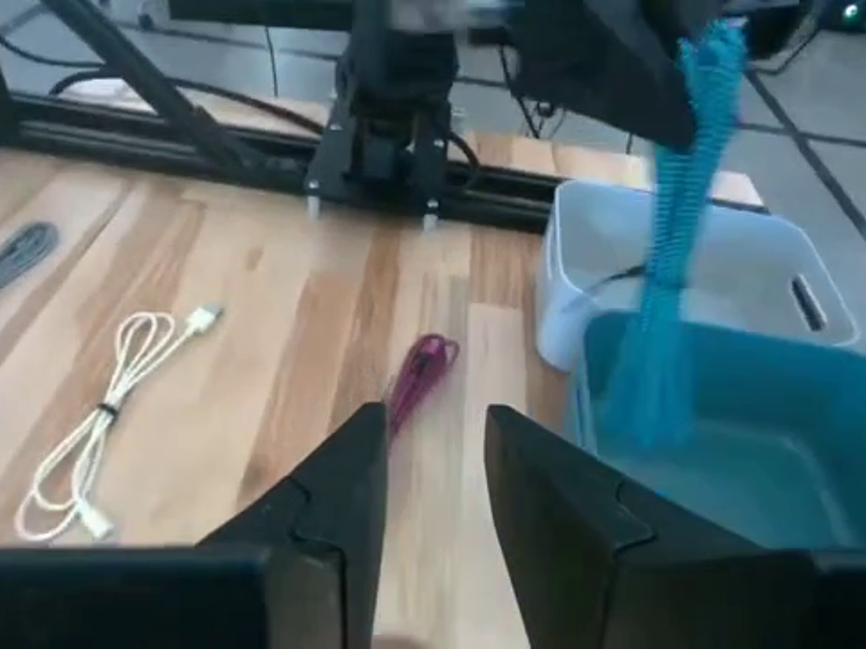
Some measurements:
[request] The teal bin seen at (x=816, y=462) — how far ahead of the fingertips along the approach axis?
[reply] approximately 23.2 cm
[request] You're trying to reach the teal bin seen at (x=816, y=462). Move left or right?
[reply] right
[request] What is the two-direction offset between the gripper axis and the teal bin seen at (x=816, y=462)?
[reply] right: 27.3 cm, then down: 16.2 cm
